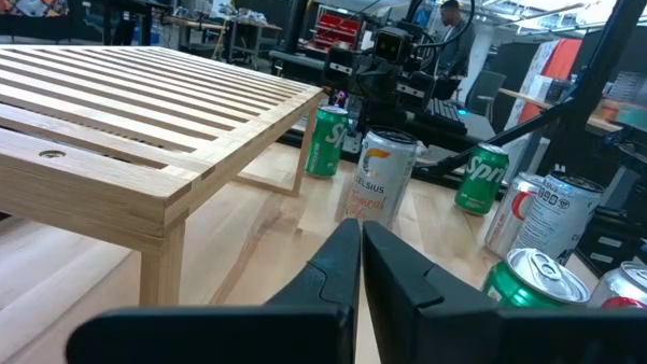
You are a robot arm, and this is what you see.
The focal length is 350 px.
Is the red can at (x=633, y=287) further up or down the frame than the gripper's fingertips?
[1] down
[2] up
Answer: [1] down
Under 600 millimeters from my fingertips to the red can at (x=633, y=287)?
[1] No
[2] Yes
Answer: [2] Yes
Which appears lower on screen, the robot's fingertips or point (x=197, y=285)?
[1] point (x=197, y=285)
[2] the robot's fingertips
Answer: [1] point (x=197, y=285)
